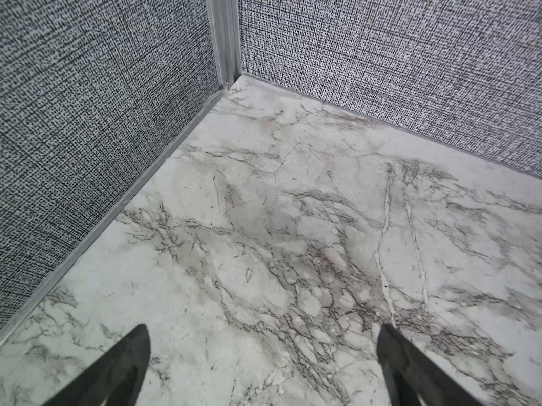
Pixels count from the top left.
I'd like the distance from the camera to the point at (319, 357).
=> 245 millimetres.
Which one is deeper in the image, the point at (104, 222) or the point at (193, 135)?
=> The point at (193, 135).
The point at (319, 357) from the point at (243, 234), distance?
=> 155 millimetres.
